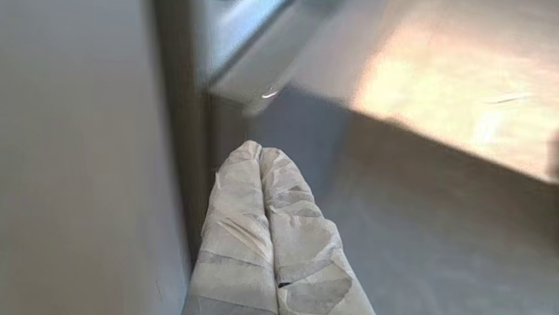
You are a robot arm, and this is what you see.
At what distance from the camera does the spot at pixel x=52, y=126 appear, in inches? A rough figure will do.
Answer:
12 inches
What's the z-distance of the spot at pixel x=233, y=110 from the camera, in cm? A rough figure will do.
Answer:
44 centimetres
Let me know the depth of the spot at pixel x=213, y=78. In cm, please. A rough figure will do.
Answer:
45 centimetres
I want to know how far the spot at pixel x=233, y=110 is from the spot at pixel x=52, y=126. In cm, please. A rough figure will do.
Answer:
19 centimetres
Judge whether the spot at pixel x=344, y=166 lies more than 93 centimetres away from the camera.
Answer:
Yes
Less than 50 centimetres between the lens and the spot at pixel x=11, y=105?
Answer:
Yes
